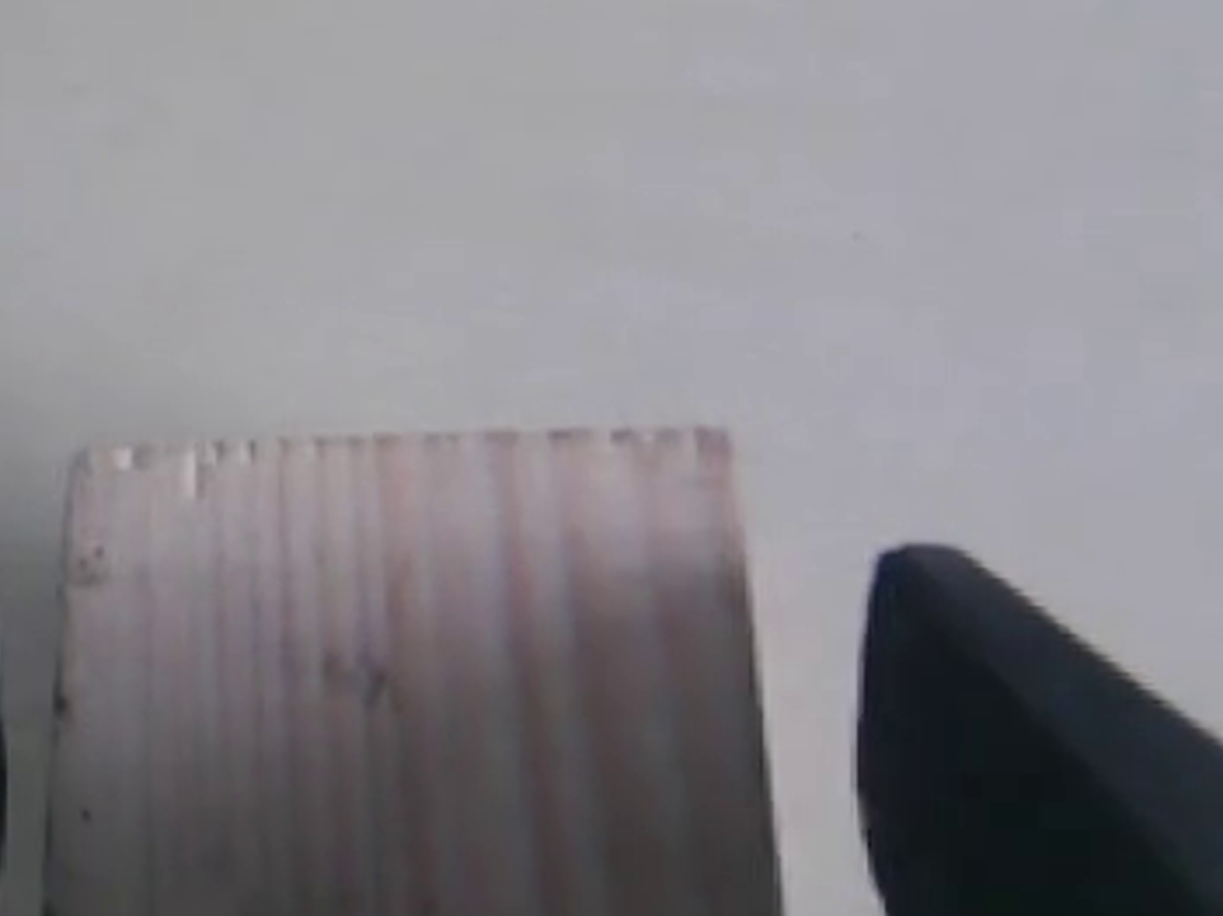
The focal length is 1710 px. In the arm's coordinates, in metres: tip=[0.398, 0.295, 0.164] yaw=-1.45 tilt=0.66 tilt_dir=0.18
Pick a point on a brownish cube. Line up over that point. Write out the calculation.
Brownish cube: pixel (398, 778)
Spot straight below the gripper: (431, 688)
Gap right in the picture ≈ -0.002 m
Gap up in the picture ≈ -0.006 m
Picture right, in the arm's axes = (cos(yaw), sin(yaw)) = (cos(-1.45), sin(-1.45)) = (0.121, -0.993)
Picture up, in the arm's axes = (-sin(yaw), cos(yaw)) = (0.993, 0.121)
Move = gap right · picture right + gap up · picture up = -0.002 · (0.121, -0.993) + (-0.006) · (0.993, 0.121) = (-0.006, 0.001) m
Target = tip + move = (0.398, 0.295) + (-0.006, 0.001) = (0.392, 0.296) m
Length of the move = √((-0.006)² + 0.001²) = 0.006 m
Lined up before moving (within 0.02 m)? 0.006 < 0.02, so yes
